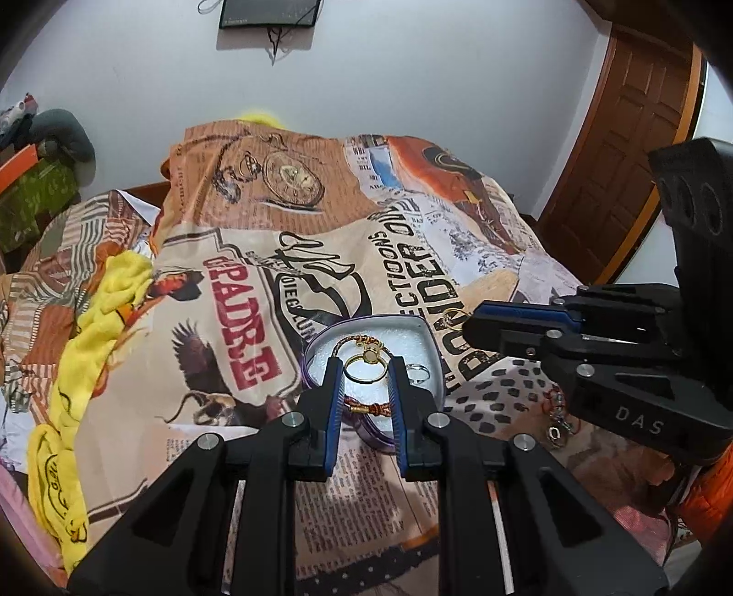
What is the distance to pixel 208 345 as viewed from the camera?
187mm

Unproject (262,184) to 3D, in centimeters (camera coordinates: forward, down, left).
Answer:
(42.1, -18.5, 17.5)

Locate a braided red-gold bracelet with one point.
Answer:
(366, 407)

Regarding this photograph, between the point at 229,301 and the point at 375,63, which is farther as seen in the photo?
the point at 375,63

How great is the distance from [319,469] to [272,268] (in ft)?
0.745

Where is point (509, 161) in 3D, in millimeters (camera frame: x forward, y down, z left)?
(1566, -905, -960)

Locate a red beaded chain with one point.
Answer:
(555,411)

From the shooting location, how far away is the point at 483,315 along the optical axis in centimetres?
12.9

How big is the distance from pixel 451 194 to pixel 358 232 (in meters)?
0.338

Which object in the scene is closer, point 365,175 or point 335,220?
point 335,220

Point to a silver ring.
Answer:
(419, 371)

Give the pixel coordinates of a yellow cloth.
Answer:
[106,311]

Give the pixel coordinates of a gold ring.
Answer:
(362, 369)

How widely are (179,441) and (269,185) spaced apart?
0.413m

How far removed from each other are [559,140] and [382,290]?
86.57 inches

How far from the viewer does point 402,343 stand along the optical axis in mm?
209

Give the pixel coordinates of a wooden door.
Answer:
[631,151]

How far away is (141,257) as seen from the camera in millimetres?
317

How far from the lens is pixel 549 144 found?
4.945ft

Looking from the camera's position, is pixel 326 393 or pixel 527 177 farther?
pixel 527 177

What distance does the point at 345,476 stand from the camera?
15.4cm

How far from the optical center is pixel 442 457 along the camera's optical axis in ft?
0.215

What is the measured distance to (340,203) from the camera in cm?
51.2
